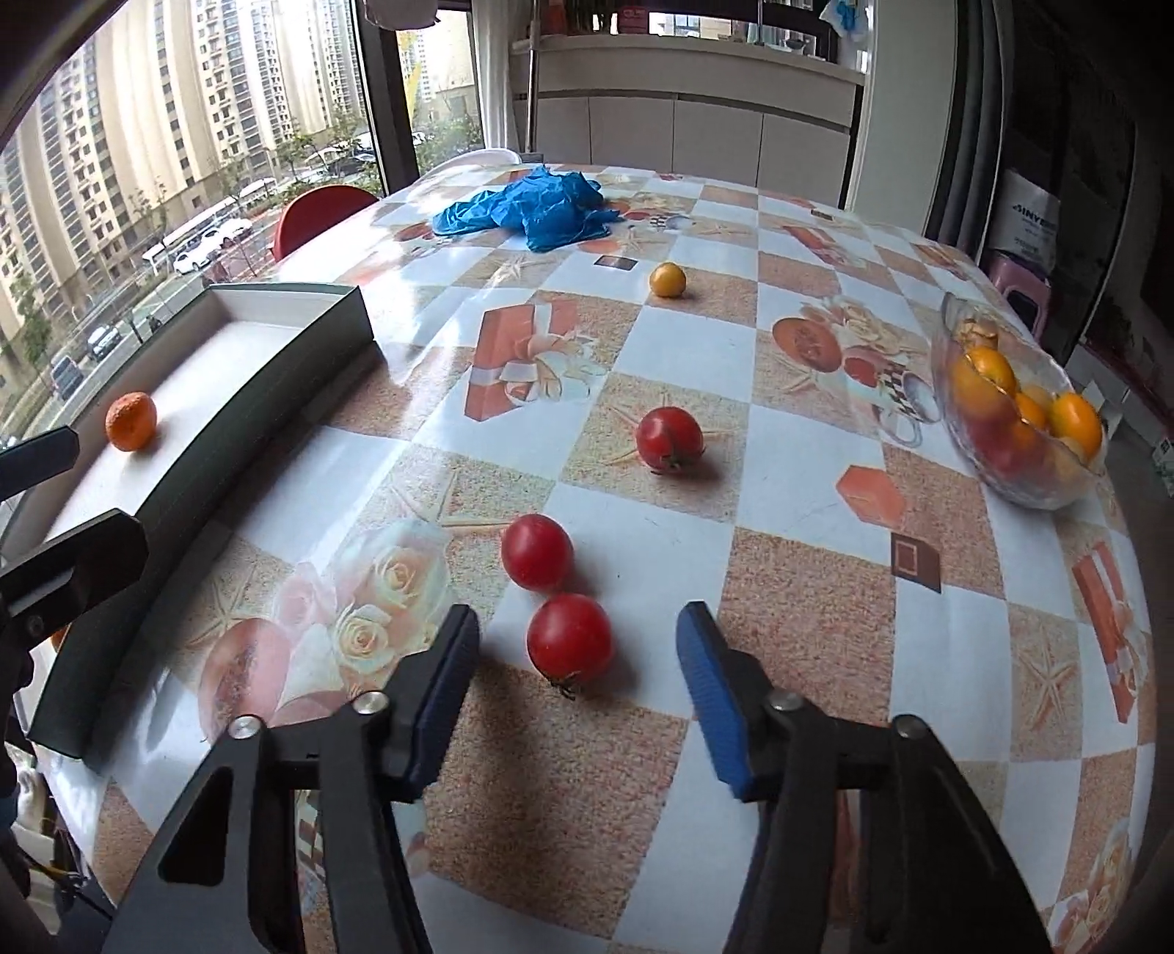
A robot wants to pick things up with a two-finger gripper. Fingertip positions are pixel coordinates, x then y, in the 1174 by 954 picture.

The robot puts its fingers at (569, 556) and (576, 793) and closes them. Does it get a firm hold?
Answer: No

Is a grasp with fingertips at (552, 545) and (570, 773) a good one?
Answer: No

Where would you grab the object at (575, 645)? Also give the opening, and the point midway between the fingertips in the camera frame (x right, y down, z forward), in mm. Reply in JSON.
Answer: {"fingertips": [[492, 661], [651, 636]], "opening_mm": 44, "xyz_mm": [-1, 40, 118]}

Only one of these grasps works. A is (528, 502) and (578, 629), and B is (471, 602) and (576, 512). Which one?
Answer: B

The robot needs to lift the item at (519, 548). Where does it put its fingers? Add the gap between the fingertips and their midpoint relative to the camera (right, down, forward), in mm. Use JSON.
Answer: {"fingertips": [[471, 579], [608, 548]], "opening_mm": 43, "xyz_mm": [-11, 19, 134]}

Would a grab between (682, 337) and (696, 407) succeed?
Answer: No

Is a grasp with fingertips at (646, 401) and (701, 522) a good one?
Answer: Yes

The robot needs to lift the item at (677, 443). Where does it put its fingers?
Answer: [[603, 444], [728, 466]]

